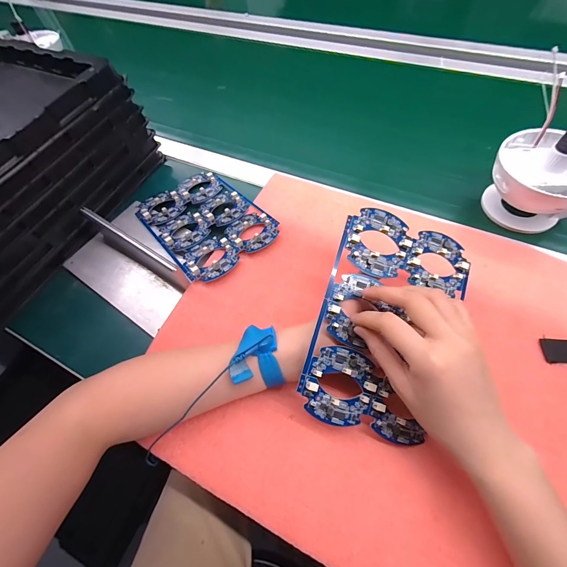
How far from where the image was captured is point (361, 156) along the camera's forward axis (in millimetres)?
725

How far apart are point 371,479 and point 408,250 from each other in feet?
0.704

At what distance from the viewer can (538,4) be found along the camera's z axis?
91.9 cm

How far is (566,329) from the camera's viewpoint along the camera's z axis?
0.311 m

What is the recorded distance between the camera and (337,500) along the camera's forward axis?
25.3 centimetres

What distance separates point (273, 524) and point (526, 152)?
49.9 cm

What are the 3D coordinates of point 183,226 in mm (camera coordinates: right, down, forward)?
(-140, -80, 408)

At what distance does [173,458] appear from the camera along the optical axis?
0.922 ft

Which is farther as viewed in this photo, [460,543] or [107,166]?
[107,166]

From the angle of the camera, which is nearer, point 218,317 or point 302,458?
point 302,458

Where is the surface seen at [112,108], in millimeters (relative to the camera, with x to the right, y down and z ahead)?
(-235, -241, 402)

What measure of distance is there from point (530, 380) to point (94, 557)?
76.5 cm

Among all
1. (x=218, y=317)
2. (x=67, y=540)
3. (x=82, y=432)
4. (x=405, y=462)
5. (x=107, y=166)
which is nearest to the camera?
(x=82, y=432)

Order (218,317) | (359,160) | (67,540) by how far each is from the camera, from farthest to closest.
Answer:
1. (359,160)
2. (67,540)
3. (218,317)

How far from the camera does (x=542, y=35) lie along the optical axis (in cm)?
115.0

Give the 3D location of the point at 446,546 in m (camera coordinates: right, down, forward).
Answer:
(0.131, 0.211, 0.234)

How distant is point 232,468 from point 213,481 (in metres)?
0.020

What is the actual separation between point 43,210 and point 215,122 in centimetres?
39.2

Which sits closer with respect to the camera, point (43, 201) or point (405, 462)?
point (405, 462)

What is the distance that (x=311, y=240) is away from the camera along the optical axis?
0.397m

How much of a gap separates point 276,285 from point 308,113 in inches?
23.29

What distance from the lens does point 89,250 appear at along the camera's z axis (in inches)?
16.25

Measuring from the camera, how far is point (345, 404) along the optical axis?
0.259m
